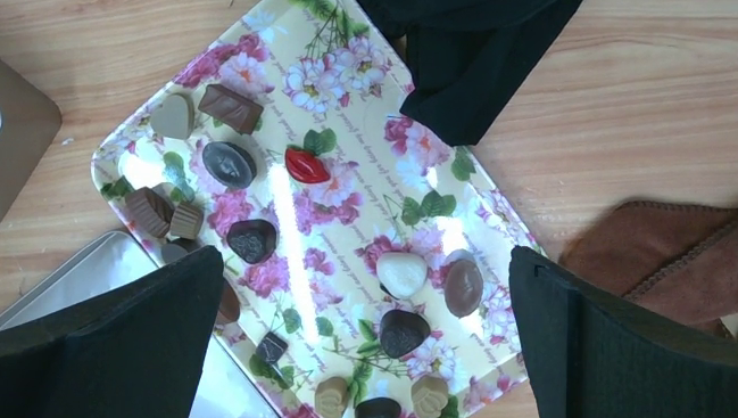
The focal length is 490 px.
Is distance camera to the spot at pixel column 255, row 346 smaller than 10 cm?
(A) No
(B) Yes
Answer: A
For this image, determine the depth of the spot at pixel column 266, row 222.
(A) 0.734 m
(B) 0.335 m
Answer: B
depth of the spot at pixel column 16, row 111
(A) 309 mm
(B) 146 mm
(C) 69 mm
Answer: A
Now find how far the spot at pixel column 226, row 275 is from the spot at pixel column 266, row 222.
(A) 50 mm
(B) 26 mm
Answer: A
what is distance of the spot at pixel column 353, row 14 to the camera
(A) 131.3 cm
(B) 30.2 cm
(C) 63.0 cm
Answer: B
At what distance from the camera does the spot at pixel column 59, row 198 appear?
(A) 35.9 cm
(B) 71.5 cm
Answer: A
